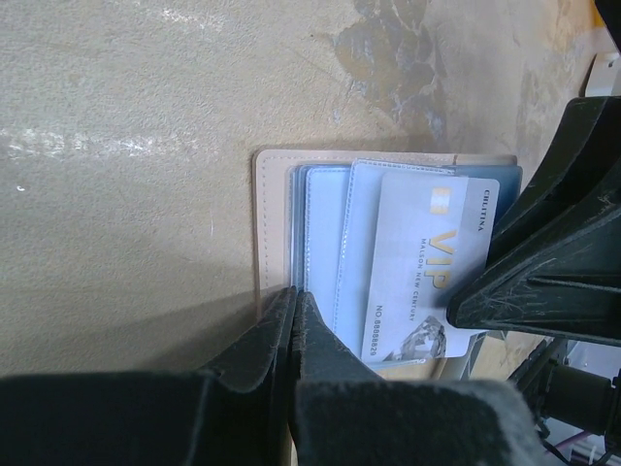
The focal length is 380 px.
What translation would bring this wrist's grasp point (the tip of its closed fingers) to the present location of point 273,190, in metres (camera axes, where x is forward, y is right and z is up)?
(-0.008, -0.008, 0.041)

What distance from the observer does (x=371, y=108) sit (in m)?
0.178

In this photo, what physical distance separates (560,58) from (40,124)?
0.453 metres

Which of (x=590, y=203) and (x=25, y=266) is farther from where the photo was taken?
(x=590, y=203)

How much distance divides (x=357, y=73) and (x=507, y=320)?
0.126 meters

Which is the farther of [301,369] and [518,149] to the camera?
[518,149]

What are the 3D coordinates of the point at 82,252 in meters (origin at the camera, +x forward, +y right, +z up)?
(0.101, -0.063, -0.004)

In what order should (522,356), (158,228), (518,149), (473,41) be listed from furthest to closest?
1. (522,356)
2. (518,149)
3. (473,41)
4. (158,228)

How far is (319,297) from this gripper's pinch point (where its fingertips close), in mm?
12

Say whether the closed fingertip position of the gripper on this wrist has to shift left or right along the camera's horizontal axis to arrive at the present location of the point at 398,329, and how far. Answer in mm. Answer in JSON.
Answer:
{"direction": "right", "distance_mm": 44}

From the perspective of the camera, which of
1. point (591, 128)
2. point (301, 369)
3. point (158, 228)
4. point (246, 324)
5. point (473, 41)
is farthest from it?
point (473, 41)

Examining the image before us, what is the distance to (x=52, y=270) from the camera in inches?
3.79

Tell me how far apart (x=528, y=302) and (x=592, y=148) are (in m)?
0.074

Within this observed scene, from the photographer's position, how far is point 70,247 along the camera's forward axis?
3.87 inches

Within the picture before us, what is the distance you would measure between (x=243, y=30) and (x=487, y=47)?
0.667 feet

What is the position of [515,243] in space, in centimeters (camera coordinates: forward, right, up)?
(16.8, 8.9, -0.3)

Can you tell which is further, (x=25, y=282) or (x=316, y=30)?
(x=316, y=30)

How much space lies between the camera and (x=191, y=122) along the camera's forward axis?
0.118 metres

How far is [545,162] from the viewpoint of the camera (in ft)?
0.579

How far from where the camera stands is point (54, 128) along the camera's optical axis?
3.67 inches

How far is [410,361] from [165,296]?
11.6 cm

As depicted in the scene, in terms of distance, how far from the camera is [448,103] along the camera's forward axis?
0.230m

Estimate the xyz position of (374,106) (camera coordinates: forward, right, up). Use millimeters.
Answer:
(180, 27, 62)

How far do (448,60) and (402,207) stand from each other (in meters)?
0.126

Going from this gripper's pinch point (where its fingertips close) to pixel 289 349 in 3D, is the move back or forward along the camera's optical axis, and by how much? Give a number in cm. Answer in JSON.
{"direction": "back", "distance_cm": 5.9}

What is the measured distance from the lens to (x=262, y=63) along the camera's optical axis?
0.438 ft

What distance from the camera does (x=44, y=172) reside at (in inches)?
3.64
